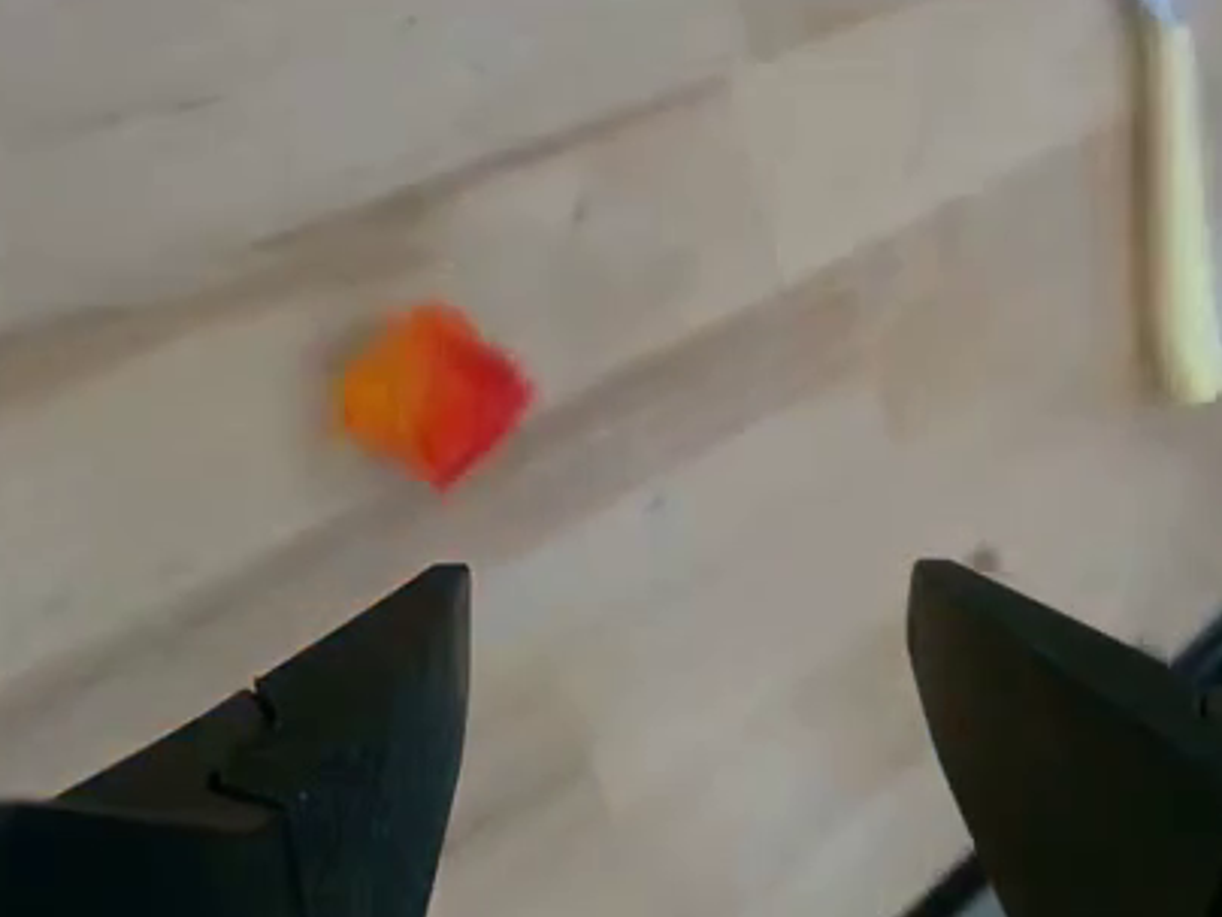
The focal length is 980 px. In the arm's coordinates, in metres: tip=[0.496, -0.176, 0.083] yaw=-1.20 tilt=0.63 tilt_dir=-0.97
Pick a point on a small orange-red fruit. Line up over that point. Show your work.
Small orange-red fruit: at (428, 391)
Where the gripper would land: (451, 484)
Offset right in the image ~ -0.004 m
Offset up in the image ~ 0.015 m
Image right, in the arm's axes = (cos(yaw), sin(yaw)) = (cos(-1.20), sin(-1.20)) = (0.362, -0.932)
Image up, in the arm's axes = (-sin(yaw), cos(yaw)) = (0.932, 0.362)
Move = offset right * image right + offset up * image up = -0.004 * (0.362, -0.932) + 0.015 * (0.932, 0.362) = (0.013, 0.009) m
Goal = tip + move = (0.496, -0.176) + (0.013, 0.009) = (0.509, -0.167) m
Distance to move = sqrt(0.013**2 + 0.009**2) = 0.016 m
Lined up already (within 0.02 m)? 0.016 < 0.02, so yes
